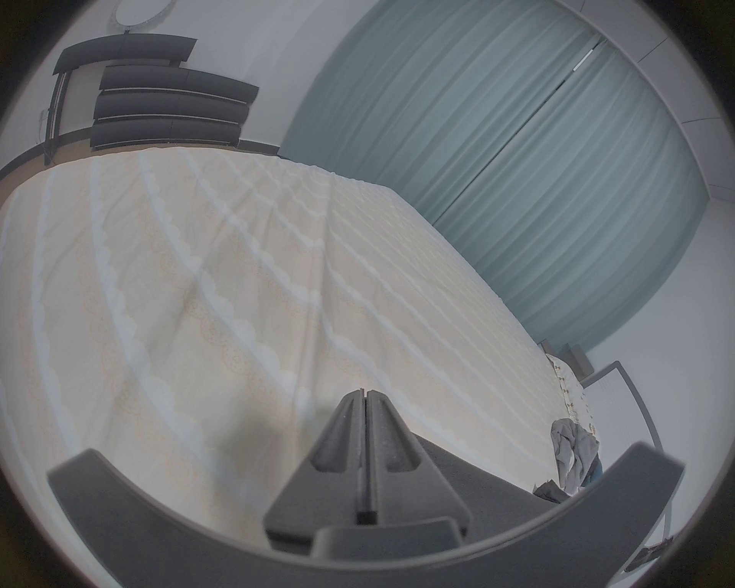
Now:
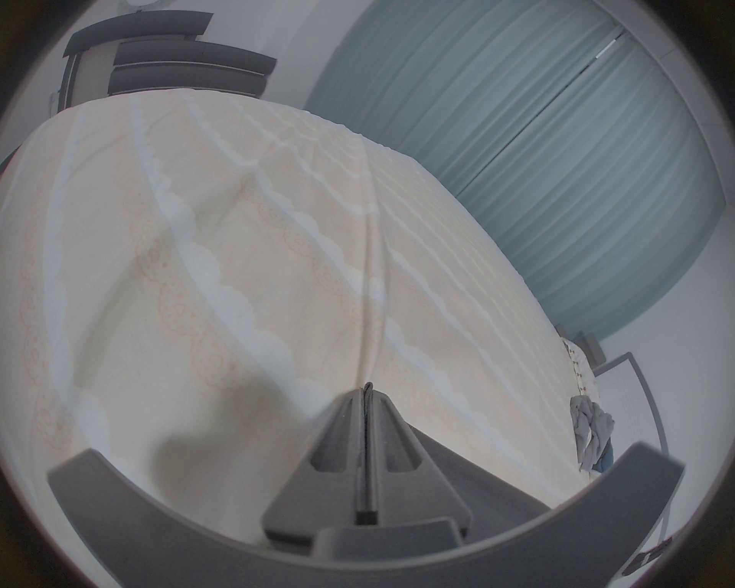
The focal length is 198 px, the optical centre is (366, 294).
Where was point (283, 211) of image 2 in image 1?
[223, 323]
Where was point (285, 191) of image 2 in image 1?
[227, 293]
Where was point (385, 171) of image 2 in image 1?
[349, 221]
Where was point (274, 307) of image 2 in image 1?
[217, 428]
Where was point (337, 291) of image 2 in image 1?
[271, 401]
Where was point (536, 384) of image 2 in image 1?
[502, 429]
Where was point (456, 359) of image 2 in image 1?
hidden
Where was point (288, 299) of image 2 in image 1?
[228, 418]
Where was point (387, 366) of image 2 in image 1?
hidden
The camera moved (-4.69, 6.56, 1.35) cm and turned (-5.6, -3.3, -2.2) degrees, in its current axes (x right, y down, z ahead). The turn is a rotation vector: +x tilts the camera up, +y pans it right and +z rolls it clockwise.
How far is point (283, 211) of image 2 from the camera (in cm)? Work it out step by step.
In image 1: (223, 323)
Lens distortion: too large to triangulate
Depth by eye ≈ 13.3 cm
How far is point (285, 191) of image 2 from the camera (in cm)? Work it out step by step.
In image 1: (227, 293)
Lens distortion: too large to triangulate
Depth by eye ≈ 14.8 cm
